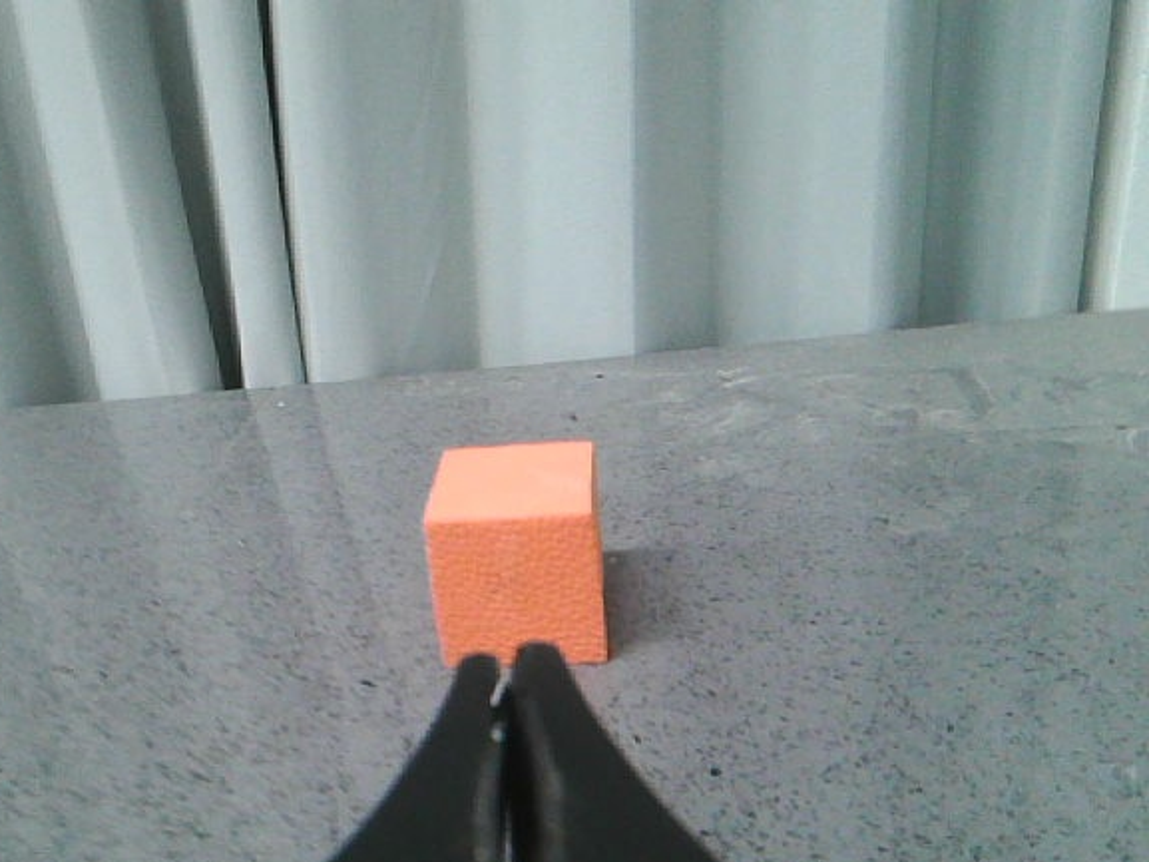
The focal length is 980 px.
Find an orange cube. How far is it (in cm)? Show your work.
Pixel: (508, 518)
Edge pixels: (428, 560), (599, 551)
Size in pixels = √((599 - 428)² + (560 - 551)²) = 171 px
True size ≈ 5.8 cm
Distance = focal length × true size / size in pixels = 980 × 5.8 / 171 = 33.2 cm
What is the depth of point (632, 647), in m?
0.356
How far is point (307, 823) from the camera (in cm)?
29.0
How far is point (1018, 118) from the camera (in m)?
0.620
